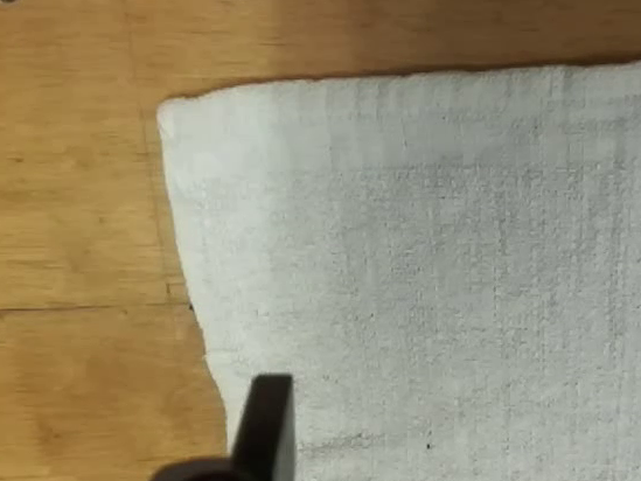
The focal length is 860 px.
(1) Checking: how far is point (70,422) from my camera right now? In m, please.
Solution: 0.361 m
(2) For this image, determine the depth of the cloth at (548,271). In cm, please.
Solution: 32.1 cm
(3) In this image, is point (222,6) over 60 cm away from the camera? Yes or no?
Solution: no
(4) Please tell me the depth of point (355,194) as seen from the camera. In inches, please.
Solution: 12.5 in
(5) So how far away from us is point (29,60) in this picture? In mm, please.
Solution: 313 mm
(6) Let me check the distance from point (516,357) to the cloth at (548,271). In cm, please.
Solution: 3.8 cm
